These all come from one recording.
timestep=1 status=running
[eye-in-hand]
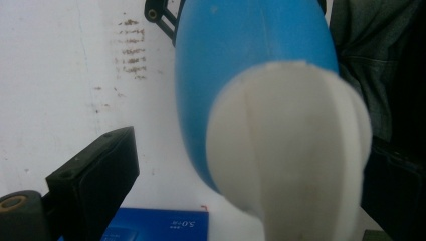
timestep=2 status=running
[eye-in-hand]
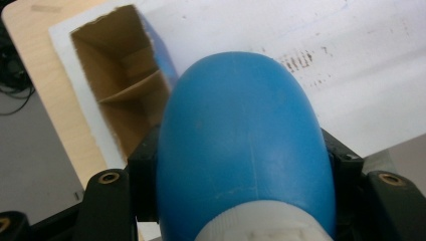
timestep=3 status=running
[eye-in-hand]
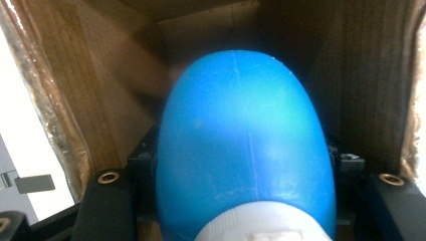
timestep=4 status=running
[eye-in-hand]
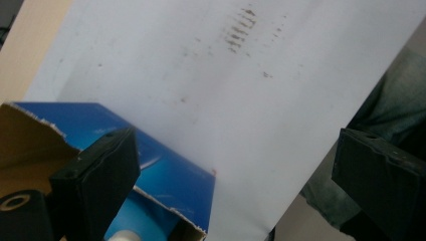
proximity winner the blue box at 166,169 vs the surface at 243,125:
The blue box at 166,169.
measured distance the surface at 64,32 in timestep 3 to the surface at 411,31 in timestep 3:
9.6 cm.
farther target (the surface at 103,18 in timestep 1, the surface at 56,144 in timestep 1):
The surface at 56,144 in timestep 1.
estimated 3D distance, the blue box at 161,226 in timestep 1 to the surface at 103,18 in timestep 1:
28.1 cm.
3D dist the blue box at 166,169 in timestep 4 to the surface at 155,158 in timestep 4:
2.5 cm.
